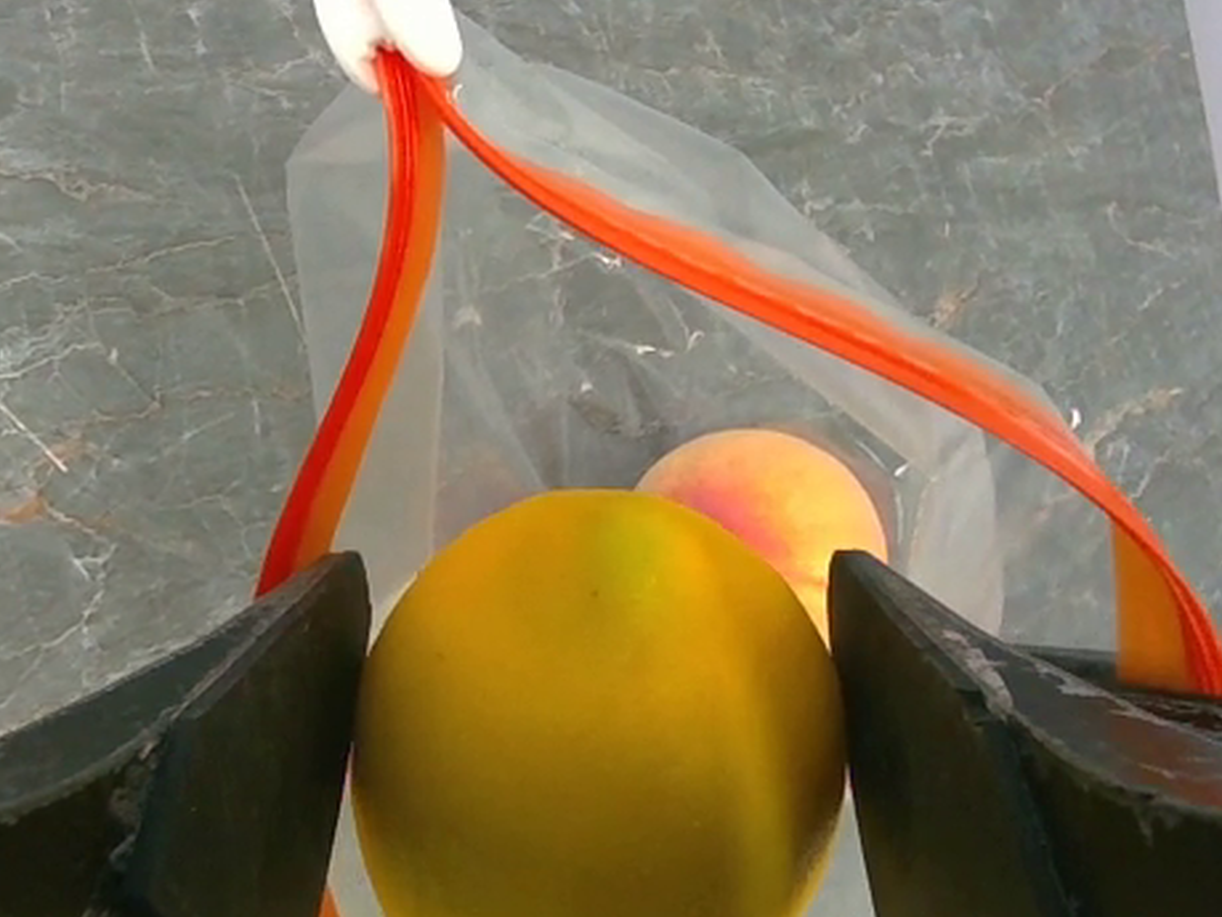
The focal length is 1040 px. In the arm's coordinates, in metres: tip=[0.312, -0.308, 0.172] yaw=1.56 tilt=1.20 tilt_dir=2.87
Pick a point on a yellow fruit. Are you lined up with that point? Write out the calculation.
Yellow fruit: pixel (599, 748)
Spot straight below the gripper: (594, 576)
Gap right in the image ≈ -0.019 m
Gap up in the image ≈ -0.022 m
Image right, in the arm's axes = (cos(yaw), sin(yaw)) = (cos(1.56), sin(1.56)) = (0.011, 1.000)
Image up, in the arm's axes = (-sin(yaw), cos(yaw)) = (-1.000, 0.011)
Move = gap right × image right + gap up × image up = -0.019 × (0.011, 1.000) + (-0.022) × (-1.000, 0.011) = (0.022, -0.019) m
Target = tip + move = (0.312, -0.308) + (0.022, -0.019) = (0.334, -0.327) m
Length of the move = √(0.022² + (-0.019)²) = 0.029 m
Lined up (within 0.02 m)? 0.029 ≥ 0.02, so no
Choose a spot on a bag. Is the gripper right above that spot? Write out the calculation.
Bag: pixel (545, 299)
Spot straight below the gripper: (594, 576)
Gap right in the image ≈ 0.078 m (as if seen from straight overhead; perspective puts the point's pixel left of the landing spot)
Gap up in the image ≈ 0.109 m
Image right, in the arm's axes = (cos(yaw), sin(yaw)) = (cos(1.56), sin(1.56)) = (0.011, 1.000)
Image up, in the arm's axes = (-sin(yaw), cos(yaw)) = (-1.000, 0.011)
Move = gap right × image right + gap up × image up = 0.078 × (0.011, 1.000) + 0.109 × (-1.000, 0.011) = (-0.108, 0.079) m
Target = tip + move = (0.312, -0.308) + (-0.108, 0.079) = (0.204, -0.229) m
Length of the move = √((-0.108)² + 0.079²) = 0.134 m
Lined up (within 0.02 m)? 0.134 ≥ 0.02, so no
